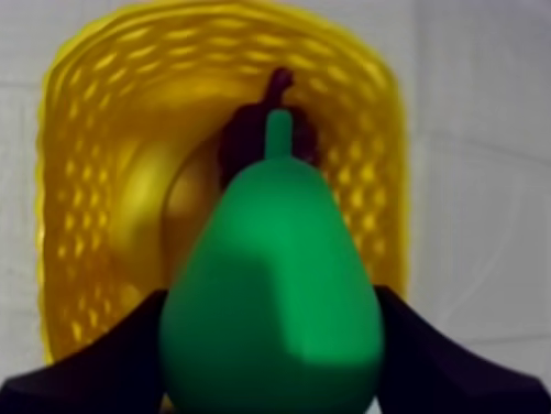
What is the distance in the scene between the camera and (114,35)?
7.22 inches

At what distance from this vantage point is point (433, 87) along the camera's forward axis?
32.3 cm

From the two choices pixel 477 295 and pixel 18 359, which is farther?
pixel 477 295

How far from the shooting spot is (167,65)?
0.753 ft

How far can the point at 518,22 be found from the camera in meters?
0.35

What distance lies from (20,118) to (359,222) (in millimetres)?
239

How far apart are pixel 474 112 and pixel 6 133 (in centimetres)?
36.9

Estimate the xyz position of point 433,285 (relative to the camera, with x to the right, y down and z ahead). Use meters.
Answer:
(0.126, 0.063, 0.321)

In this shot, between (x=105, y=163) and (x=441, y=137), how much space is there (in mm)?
251

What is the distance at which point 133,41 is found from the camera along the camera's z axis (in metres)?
0.20

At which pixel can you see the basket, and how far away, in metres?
(94, 198), 0.215 metres

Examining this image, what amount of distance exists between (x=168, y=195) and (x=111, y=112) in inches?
2.56

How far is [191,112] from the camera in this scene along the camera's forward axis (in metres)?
0.27

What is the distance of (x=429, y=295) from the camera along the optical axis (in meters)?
0.32

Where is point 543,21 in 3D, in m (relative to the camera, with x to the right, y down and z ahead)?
(0.283, -0.198, 0.357)

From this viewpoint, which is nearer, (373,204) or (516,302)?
(373,204)

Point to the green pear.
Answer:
(274, 297)

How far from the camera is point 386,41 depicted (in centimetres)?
31.4

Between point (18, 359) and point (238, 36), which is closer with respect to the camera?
point (238, 36)
